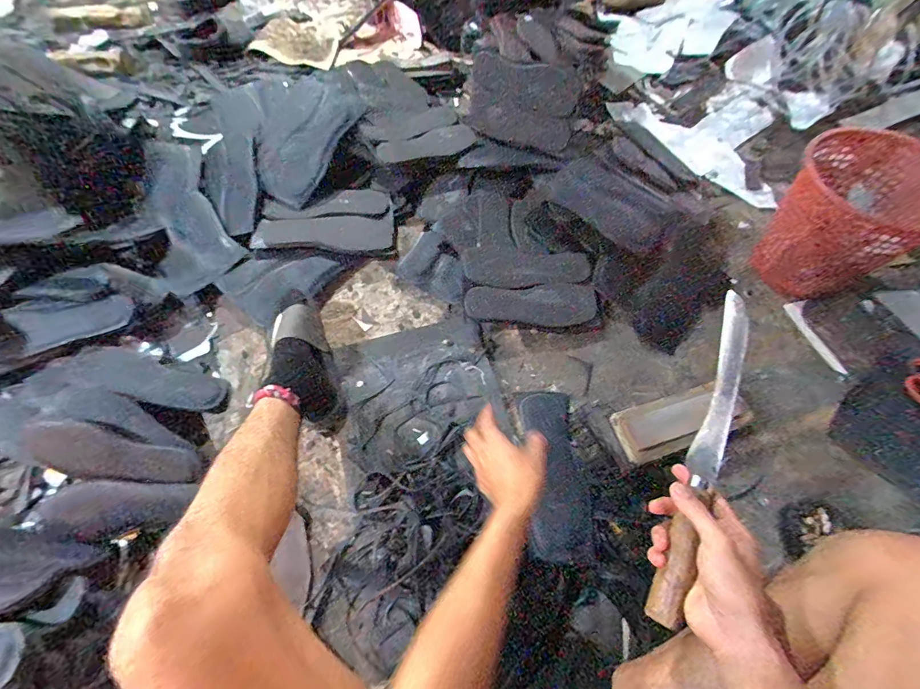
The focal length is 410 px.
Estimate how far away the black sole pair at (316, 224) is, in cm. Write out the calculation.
Opposite edges: (253, 233), (395, 241)
Actual size parallel to the image plane: about 31.2 cm
Apparent size = sqrt((395 - 253)^2 + (241 - 233)^2) = 142 px
Depth = focal length * actual size / apparent size = 410 * 31.2 / 142 = 90.1 cm
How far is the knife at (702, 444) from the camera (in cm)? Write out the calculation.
Opposite edges: (743, 300), (659, 625)
Actual size parallel to the image plane: about 33.9 cm
Apparent size = sqrt((743 - 659)^2 + (625 - 300)^2) = 336 px
Depth = focal length * actual size / apparent size = 410 * 33.9 / 336 = 41.4 cm
